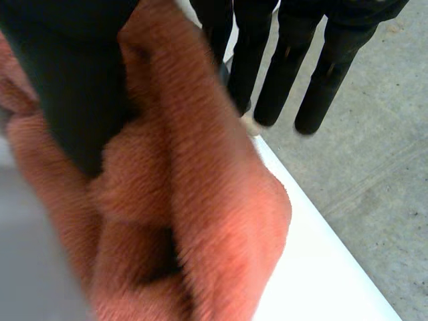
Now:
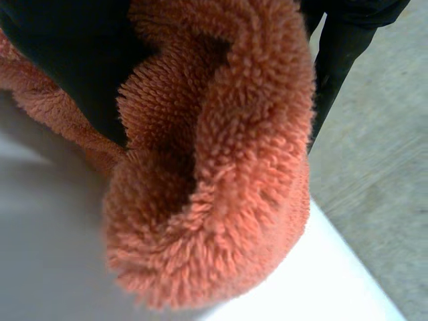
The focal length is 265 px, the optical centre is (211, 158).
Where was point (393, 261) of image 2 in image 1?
[387, 260]
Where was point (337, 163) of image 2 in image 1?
[335, 168]
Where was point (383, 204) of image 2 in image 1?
[378, 207]
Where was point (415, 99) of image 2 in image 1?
[408, 109]
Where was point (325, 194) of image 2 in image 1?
[324, 198]
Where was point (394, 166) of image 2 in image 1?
[388, 171]
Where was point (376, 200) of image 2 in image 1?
[371, 203]
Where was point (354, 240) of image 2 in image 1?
[351, 241]
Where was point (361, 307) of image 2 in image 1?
[357, 301]
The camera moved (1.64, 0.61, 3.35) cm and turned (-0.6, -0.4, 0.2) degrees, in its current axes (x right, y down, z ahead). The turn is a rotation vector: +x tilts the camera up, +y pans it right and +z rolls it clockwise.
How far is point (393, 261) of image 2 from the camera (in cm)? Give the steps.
Match in image 1: (387, 260)
Lens distortion: small
Corrected for the turn = (387, 260) rotated by (0.6, 0.4, -0.2) degrees = (389, 257)
Parallax in x = 389 - 393 = -4 px, too small to triangulate
Depth by eye: about 50.1 cm
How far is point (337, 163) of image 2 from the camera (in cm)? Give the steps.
Match in image 1: (335, 168)
Lens distortion: small
Corrected for the turn = (335, 168) rotated by (0.6, 0.4, -0.2) degrees = (337, 165)
Parallax in y = 165 - 163 = 2 px, too small to triangulate
Depth by eye: about 59.6 cm
